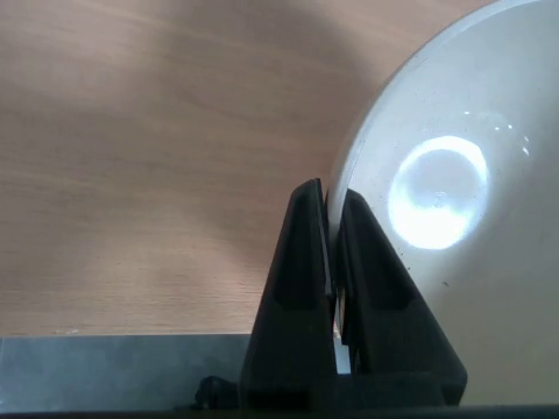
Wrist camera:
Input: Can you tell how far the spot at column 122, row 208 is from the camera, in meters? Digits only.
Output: 0.164
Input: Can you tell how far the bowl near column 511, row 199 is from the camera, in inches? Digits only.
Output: 6.5
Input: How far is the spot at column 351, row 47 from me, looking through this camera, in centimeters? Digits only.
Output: 21.7
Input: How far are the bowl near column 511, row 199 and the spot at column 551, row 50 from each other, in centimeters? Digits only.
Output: 6.6
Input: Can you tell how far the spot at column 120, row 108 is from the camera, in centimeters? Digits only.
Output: 16.9
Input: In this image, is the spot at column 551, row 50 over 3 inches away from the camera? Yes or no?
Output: yes
